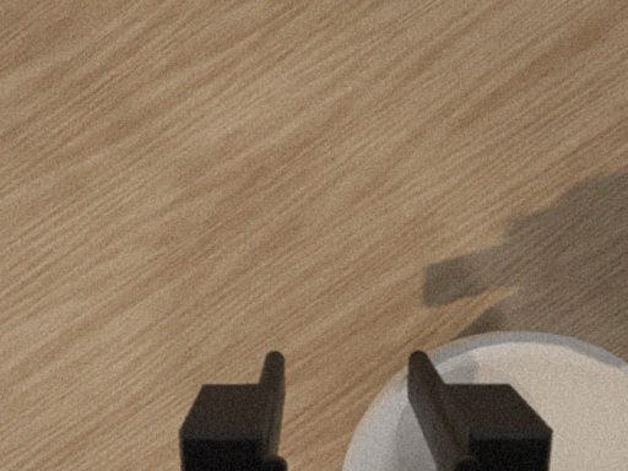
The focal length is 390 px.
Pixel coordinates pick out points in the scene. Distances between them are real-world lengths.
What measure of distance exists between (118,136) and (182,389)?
0.101 meters

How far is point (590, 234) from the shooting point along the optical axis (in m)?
0.158

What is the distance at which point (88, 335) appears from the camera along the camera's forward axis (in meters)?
0.154

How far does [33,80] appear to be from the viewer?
0.141m

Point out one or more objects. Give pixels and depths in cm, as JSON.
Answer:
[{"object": "bowl", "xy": [539, 373], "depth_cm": 15.4}]

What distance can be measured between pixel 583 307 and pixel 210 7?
186 millimetres

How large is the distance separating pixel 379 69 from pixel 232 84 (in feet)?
0.179

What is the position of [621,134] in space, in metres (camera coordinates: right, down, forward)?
(0.120, -0.039, 0.153)

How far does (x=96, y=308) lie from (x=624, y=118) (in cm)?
21.8

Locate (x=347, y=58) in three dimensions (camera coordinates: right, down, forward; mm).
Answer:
(12, -65, 145)

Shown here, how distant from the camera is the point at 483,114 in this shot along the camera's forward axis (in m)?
0.150

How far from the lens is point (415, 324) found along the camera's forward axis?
0.524 ft

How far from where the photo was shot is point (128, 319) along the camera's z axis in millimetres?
154

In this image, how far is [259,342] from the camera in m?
0.158

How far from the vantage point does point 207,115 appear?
0.146 meters
